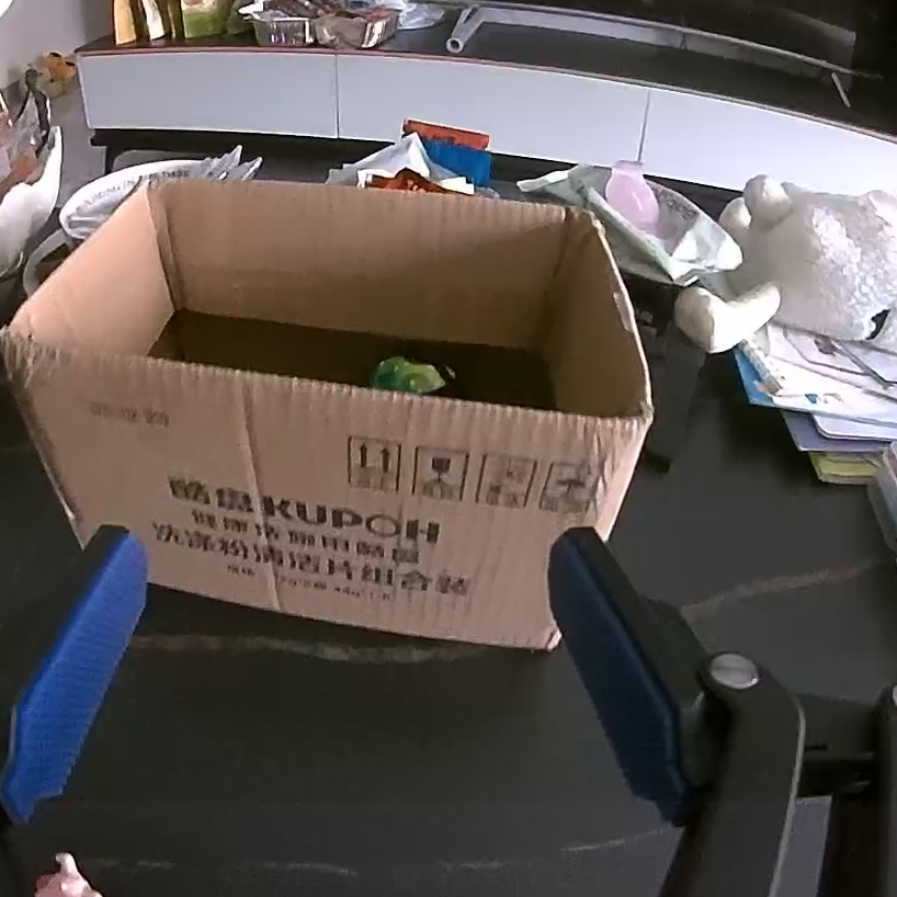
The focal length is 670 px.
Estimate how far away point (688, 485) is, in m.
0.354
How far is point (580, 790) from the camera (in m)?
0.226
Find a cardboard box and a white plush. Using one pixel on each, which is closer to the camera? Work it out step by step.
Cardboard box: pixel (186, 370), depth ≈ 21.0 cm
White plush: pixel (838, 265), depth ≈ 36.9 cm
Compare the depths: 21.0 < 36.9
Answer: cardboard box
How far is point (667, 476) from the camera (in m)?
0.362
